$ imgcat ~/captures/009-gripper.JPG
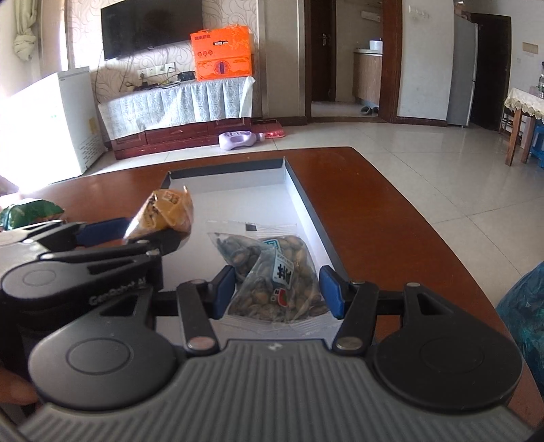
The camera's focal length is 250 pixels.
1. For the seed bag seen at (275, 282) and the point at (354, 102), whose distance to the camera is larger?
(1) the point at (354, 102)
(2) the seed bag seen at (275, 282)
1
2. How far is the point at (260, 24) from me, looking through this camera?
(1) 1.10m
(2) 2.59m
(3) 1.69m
3
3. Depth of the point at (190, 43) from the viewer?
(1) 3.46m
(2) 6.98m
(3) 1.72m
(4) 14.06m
3
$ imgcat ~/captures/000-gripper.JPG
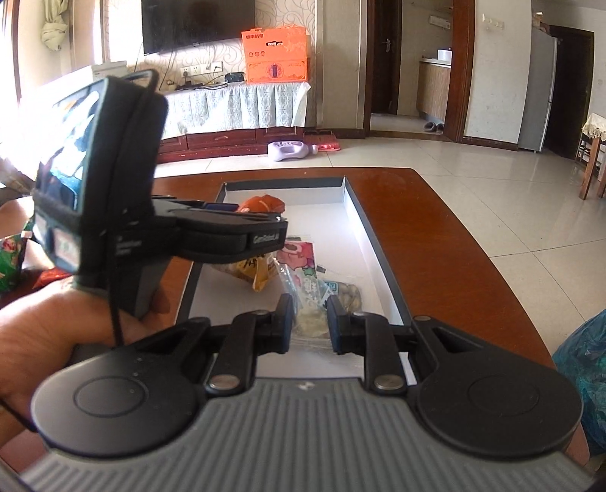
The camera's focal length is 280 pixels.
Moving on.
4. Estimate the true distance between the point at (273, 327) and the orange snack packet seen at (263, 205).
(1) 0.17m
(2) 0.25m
1
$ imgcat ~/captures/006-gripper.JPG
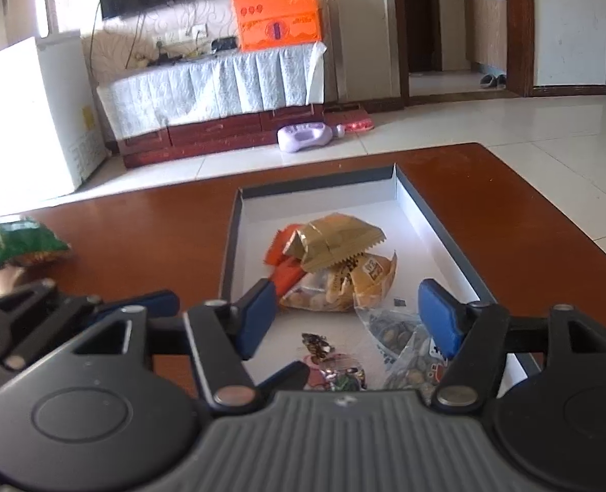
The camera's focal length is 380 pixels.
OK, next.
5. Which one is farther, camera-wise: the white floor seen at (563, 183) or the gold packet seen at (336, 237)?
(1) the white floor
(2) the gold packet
1
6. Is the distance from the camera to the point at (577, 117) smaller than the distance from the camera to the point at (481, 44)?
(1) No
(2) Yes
2
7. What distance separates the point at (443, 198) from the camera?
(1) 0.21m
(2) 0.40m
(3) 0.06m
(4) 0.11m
2
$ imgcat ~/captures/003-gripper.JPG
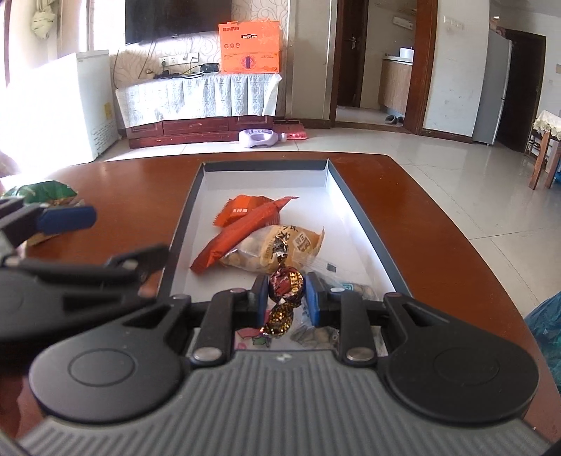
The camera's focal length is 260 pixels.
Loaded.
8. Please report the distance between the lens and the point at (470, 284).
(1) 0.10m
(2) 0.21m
2
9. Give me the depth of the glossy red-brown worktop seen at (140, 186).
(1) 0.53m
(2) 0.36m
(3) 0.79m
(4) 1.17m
2
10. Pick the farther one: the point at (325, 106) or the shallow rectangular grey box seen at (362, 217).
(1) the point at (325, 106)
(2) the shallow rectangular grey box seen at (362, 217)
1
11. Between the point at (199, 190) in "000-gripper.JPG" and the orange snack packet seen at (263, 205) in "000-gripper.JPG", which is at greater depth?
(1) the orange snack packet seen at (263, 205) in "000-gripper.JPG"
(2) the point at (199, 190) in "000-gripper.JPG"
2
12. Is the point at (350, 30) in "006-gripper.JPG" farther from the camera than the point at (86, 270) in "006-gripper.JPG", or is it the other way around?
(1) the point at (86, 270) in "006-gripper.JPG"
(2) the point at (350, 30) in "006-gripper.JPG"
2
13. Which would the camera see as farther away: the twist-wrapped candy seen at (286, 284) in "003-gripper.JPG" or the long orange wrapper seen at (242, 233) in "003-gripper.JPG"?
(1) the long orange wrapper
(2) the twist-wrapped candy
1
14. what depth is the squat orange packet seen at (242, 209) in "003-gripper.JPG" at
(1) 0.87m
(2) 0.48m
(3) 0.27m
3
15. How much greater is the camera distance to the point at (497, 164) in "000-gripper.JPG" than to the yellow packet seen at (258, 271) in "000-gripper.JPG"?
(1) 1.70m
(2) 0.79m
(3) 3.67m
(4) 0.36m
1
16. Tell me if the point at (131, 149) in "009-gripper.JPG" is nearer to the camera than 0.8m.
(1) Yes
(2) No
2
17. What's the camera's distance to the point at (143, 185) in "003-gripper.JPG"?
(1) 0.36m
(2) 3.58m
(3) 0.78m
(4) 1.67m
1
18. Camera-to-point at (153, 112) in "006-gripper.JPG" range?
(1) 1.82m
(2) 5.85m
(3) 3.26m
1
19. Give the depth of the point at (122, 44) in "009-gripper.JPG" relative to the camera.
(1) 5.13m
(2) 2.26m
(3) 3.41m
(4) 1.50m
4
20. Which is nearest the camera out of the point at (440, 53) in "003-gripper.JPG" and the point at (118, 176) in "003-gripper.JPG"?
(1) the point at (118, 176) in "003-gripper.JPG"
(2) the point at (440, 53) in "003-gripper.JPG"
1
